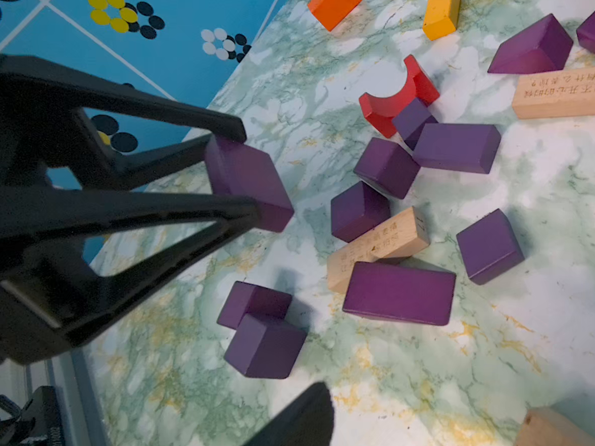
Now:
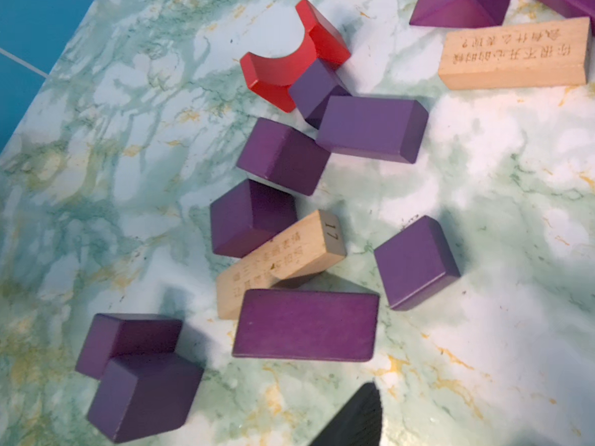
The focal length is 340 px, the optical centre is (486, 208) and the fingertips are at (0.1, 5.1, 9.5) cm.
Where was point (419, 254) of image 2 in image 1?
[493, 237]
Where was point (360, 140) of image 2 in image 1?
[447, 155]
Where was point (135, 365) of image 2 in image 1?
[263, 319]
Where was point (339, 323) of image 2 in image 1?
[424, 292]
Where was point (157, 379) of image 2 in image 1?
[277, 332]
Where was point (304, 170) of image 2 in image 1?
[402, 178]
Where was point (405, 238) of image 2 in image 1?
[482, 225]
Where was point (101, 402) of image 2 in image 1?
[235, 346]
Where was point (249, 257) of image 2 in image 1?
[354, 242]
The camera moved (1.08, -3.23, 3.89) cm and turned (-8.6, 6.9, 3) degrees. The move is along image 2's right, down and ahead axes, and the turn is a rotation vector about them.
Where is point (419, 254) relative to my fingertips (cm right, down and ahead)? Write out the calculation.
Match in image 1: (493, 237)
Lens distortion: small
Without the rotation = (493, 237) rotated by (8.6, -6.9, -3) degrees = (452, 187)
Disparity in y = 187 − 254 = -67 px
Pixels from centre = 187 − 208 = -21 px
Depth = (focal length × move down − pixels from centre × move ahead) / disparity = (340 × (-3.23) − (-21) × 3.89) / (-67) = (-1098.2 − (-81.69)) / (-67) = -1016.51 / (-67) = 15.2 cm
Right of the camera ≈ -3.0 cm
Down from the camera ≈ 1.9 cm
Offset = (right, down, depth) − fingertips = (-3.0, 1.9, 15.2) − (0.1, 5.1, 9.5) = (-3.1, -3.2, 5.7) cm
If I closed now, would that point be between the fingertips? no
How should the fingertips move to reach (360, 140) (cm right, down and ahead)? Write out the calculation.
Match in image 1: (447, 155)
Lens distortion: small
Without the rotation = (447, 155) rotated by (8.6, -6.9, -3) degrees = (398, 103)
Disparity in x = 398 − 360 = 38 px
Pixels from centre = 398 − 486 = -88 px
Depth = (focal length × move right − pixels from centre × move ahead) / disparity = (340 × 1.08 − (-88) × 3.89) / 38 = (367.2 − (-342.32)) / 38 = 709.52 / 38 = 18.7 cm
Right of the camera ≈ -7.0 cm
Down from the camera ≈ -3.5 cm
Offset = (right, down, depth) − fingertips = (-7.0, -3.5, 18.7) − (0.1, 5.1, 9.5) = (-7.1, -8.6, 9.2) cm
If I closed now, would that point be between the fingertips? no
